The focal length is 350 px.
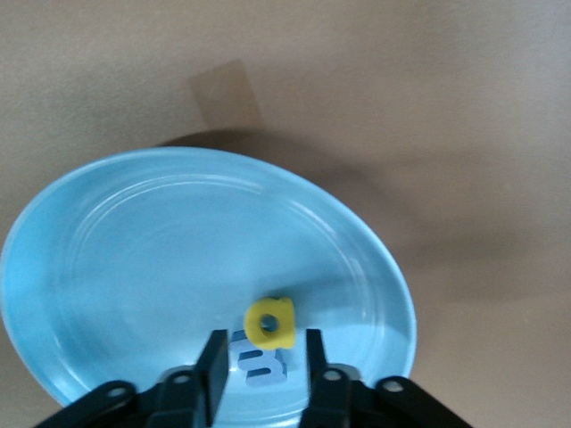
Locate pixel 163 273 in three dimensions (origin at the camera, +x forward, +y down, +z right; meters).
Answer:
(0.174, 0.028, -0.063)

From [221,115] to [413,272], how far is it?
4.57 inches

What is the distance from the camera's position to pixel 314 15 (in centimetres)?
12.6

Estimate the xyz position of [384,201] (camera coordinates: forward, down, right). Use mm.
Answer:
(155, -7, 43)

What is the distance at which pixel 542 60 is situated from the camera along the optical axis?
0.128 metres

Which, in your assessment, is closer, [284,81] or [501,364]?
[284,81]

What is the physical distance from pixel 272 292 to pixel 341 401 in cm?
7.9

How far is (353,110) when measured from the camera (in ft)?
0.458

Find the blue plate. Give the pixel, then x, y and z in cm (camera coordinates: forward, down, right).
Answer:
(135,250), at (16.9, 1.6, -7.5)

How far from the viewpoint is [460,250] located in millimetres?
163

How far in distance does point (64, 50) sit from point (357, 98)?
0.118 metres

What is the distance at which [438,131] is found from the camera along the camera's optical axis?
141mm

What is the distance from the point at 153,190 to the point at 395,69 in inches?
4.42

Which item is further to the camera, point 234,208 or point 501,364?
point 501,364

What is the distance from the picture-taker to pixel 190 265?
171mm

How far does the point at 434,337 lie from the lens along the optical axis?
18.6cm

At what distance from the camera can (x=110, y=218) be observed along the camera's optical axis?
159 millimetres

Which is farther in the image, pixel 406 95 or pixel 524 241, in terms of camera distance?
pixel 524 241
